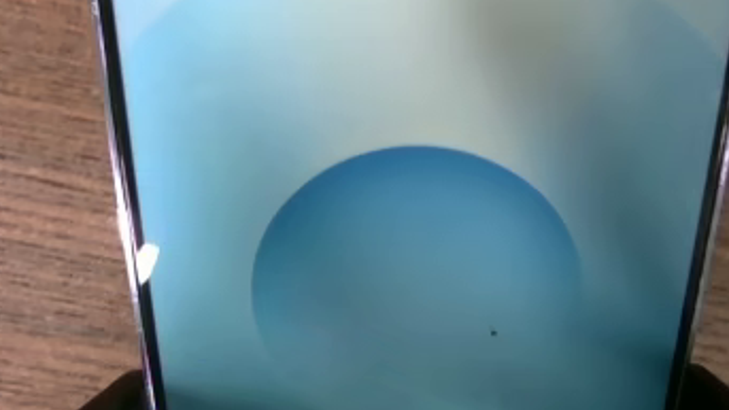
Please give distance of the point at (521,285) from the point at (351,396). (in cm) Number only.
2.4

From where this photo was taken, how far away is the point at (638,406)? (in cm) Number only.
8.4

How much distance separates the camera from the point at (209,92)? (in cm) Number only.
7.1

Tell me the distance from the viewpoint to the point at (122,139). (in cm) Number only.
7.4

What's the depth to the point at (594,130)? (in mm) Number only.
71

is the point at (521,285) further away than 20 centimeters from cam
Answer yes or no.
no

